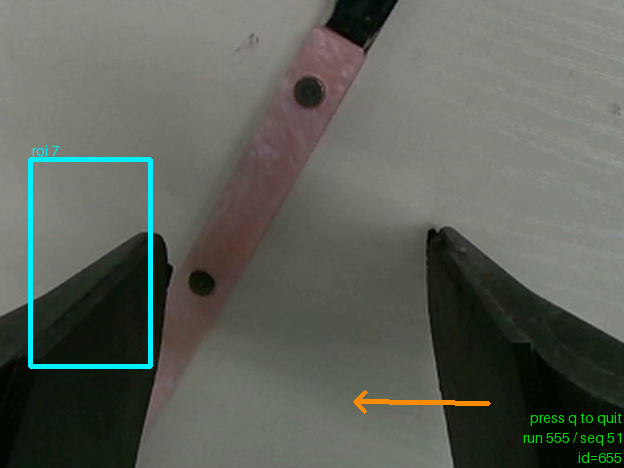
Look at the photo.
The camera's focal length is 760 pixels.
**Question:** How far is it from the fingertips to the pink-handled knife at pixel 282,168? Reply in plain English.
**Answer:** About 1.7 centimetres from the pink-handled knife at pixel 282,168.

